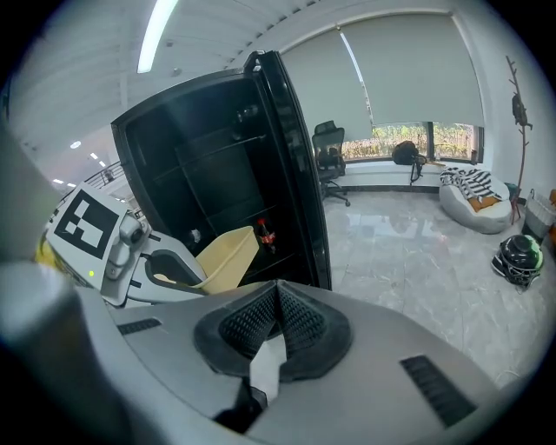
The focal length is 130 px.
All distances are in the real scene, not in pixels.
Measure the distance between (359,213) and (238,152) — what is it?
1.36 meters

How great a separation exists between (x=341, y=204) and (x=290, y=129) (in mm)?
1554

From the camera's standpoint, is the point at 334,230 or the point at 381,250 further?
the point at 334,230

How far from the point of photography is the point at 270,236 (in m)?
0.48

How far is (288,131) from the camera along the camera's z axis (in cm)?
23.8

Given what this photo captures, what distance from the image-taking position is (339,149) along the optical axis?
5.241ft

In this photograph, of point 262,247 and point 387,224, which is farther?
point 387,224

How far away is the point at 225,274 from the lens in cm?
17.8

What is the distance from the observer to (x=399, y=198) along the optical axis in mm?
1316

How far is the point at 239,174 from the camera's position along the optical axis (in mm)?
523

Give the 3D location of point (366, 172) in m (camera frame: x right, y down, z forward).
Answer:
(1.210, -0.644, 1.585)

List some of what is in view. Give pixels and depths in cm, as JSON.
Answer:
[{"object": "red-capped bottle", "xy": [265, 235], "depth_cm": 47.5}, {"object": "fridge door", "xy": [300, 175], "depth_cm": 27.9}]

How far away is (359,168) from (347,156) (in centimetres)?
62.2

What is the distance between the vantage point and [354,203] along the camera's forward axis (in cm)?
152.2

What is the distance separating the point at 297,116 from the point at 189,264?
314mm

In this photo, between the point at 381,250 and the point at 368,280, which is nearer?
the point at 368,280

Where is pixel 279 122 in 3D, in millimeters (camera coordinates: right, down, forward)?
(0, -199, 236)

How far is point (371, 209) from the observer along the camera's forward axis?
51.49 inches
